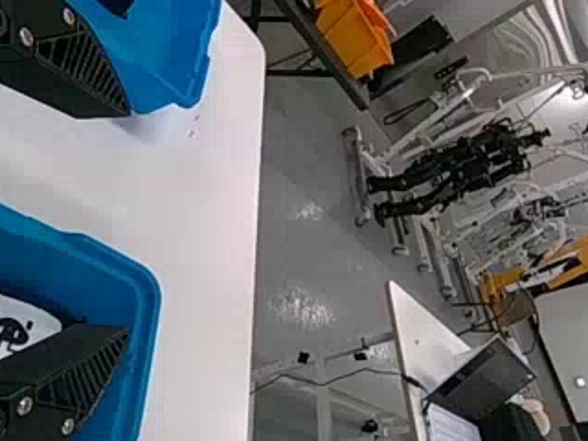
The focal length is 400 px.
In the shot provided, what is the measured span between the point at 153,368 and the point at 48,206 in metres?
0.173

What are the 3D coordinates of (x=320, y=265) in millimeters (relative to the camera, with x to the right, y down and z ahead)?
(155, 269, 2400)

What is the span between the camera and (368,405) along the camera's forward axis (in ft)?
5.789

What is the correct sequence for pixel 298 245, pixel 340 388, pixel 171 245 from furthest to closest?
pixel 298 245, pixel 340 388, pixel 171 245

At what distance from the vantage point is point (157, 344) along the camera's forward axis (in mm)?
373

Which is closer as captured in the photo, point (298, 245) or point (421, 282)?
point (298, 245)

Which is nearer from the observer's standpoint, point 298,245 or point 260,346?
point 260,346

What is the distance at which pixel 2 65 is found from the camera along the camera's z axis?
118 mm

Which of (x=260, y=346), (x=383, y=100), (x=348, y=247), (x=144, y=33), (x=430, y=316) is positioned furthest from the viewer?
(x=383, y=100)

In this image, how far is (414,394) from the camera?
933 millimetres

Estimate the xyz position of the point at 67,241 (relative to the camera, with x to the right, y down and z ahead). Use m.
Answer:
(-0.155, 0.014, 0.263)

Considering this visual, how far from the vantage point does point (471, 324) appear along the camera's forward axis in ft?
15.220

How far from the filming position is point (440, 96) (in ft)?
11.278

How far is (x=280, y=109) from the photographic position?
111.44 inches

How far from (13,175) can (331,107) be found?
3665 mm

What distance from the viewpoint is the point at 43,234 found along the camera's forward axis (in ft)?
0.828

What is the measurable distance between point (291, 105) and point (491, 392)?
2.412 m

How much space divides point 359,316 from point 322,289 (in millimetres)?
404

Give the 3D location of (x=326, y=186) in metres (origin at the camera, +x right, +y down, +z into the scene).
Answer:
(0.229, -0.248, 2.927)

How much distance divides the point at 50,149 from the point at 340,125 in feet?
11.811

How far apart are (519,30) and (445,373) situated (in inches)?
179.12

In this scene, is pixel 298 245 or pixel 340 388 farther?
pixel 298 245

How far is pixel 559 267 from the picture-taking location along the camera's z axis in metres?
5.481
